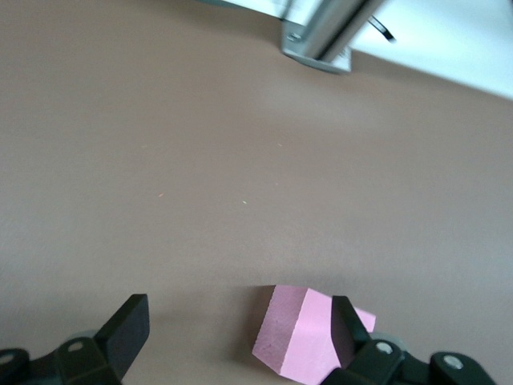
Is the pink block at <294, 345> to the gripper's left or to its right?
right

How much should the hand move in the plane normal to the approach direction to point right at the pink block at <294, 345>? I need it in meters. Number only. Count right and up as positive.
(0.034, -0.042)

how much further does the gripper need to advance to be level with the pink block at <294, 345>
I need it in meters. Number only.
0.041

